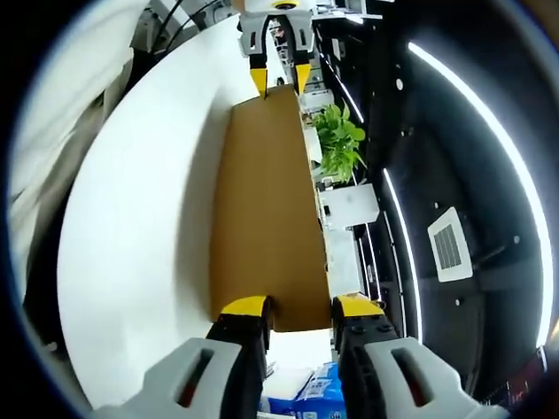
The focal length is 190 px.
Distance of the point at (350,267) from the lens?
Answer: Estimated at 116.9 cm.
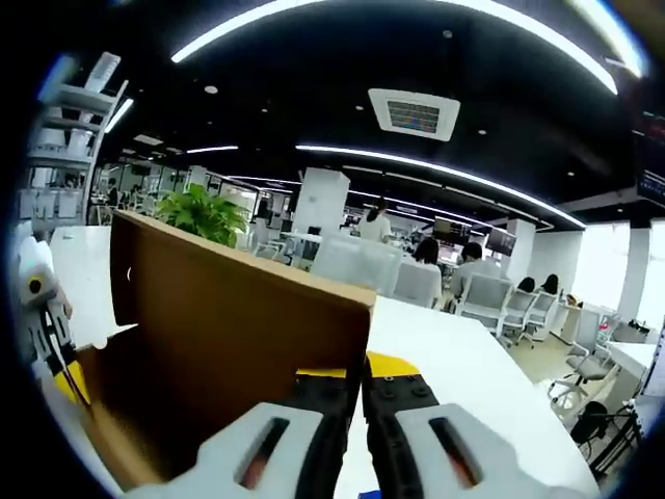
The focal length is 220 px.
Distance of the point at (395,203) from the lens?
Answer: Estimated at 488.3 cm.
